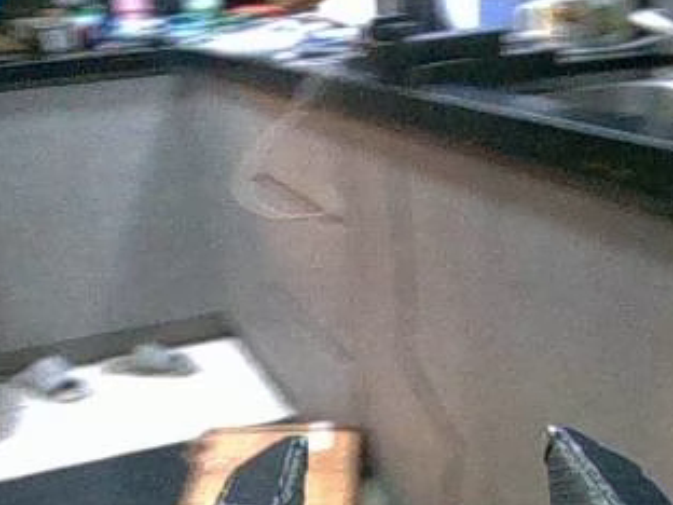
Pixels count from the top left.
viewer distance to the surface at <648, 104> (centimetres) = 88.7
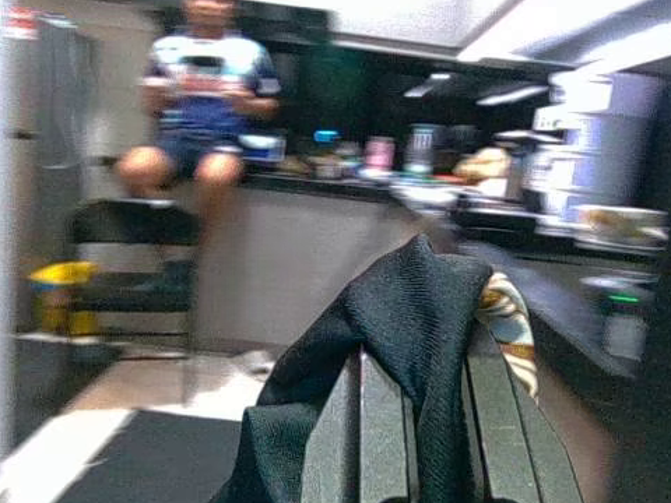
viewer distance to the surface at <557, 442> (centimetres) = 7.3
